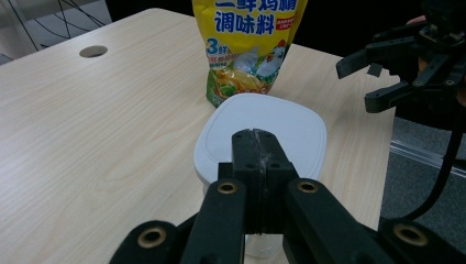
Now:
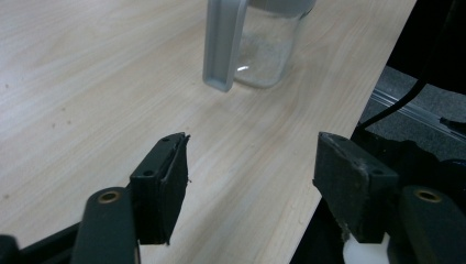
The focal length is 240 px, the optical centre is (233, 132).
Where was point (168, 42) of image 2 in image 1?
[165, 203]
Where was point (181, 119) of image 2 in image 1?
out of view
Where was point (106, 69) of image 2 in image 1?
[105, 256]
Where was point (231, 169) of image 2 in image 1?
out of view
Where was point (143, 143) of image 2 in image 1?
out of view
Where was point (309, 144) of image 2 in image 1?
out of view
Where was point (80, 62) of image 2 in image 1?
[79, 249]
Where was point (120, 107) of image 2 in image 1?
out of view
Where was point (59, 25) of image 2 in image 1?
[59, 199]
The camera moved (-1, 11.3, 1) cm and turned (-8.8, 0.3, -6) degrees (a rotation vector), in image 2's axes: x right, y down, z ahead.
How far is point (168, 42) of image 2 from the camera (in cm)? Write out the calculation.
Match in image 1: (165, 203)
Lens distortion: small
Without the rotation = (165, 203) rotated by (8.8, -0.3, 6) degrees = (161, 157)
Shift in y = 157 - 42 = 115 px
Pixels from centre = 157 - 132 = 25 px
Depth = (focal length * move down - pixels from centre * move ahead) / shift = (240 * 11.3 - 25 * 1) / 115 = (2712 - 25) / 115 = 2687 / 115 = 23.4 cm
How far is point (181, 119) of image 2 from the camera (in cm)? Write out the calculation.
Match in image 1: out of view, so can't triangulate
Estimated depth: about 18.0 cm
